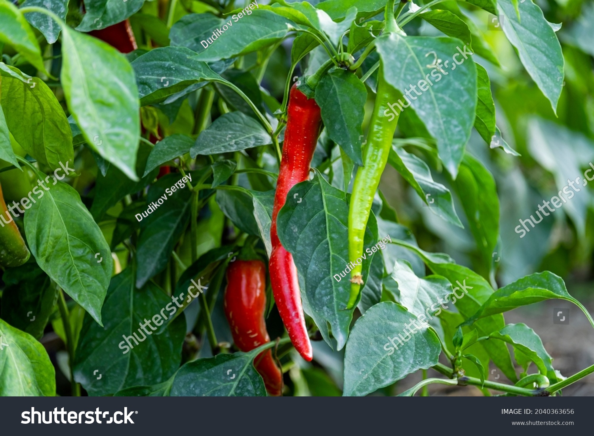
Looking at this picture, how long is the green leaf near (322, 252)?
That's around 0.095 m.
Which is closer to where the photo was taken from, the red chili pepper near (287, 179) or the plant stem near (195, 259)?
The red chili pepper is nearer the lens.
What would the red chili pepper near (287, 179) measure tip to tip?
I'd guess 0.149 m.
